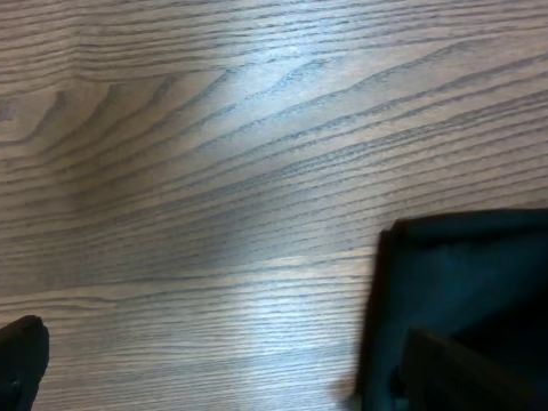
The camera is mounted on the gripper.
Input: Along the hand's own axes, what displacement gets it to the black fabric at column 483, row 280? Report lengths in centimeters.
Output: right 17.0; down 7.8; forward 12.6
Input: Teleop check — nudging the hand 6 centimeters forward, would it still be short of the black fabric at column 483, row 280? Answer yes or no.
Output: Yes
